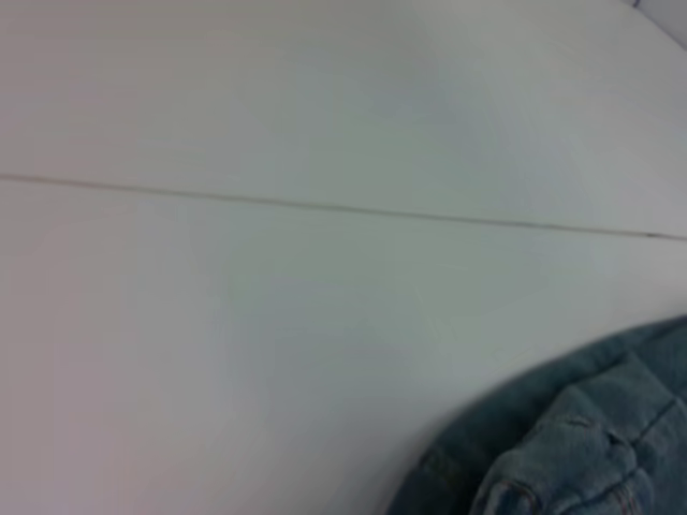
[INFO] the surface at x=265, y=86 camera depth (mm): 462
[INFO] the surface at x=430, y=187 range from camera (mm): 446
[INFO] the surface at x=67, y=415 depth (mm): 240
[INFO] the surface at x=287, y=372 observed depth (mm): 289
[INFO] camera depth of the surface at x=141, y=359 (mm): 267
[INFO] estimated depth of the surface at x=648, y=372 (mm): 356
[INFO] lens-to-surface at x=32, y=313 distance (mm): 264
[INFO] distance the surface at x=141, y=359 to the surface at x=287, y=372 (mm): 62
